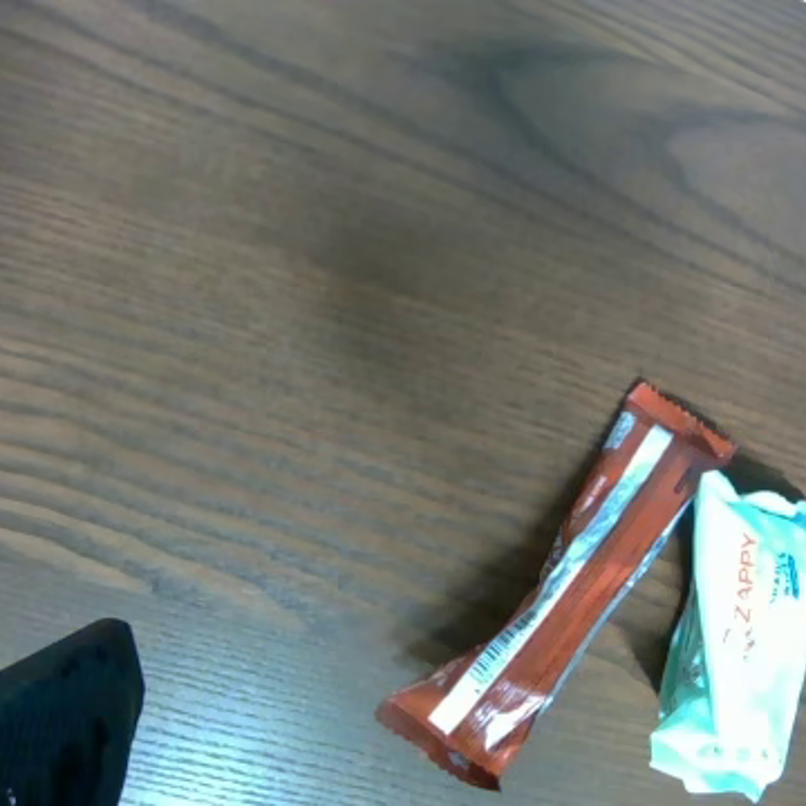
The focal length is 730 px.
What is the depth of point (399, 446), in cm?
29.9
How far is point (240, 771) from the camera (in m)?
0.272
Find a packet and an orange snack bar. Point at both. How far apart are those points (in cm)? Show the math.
Packet: pixel (737, 661), depth ≈ 26.5 cm
Orange snack bar: pixel (464, 715), depth ≈ 25.3 cm
Gap across the image ≈ 10.1 cm
Depth gap = 26.5 − 25.3 = 1.2 cm
Total distance = √(gap across the image² + depth gap²) = √(10.1² + 1.2²) = 10.2 cm
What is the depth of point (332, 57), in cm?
31.7
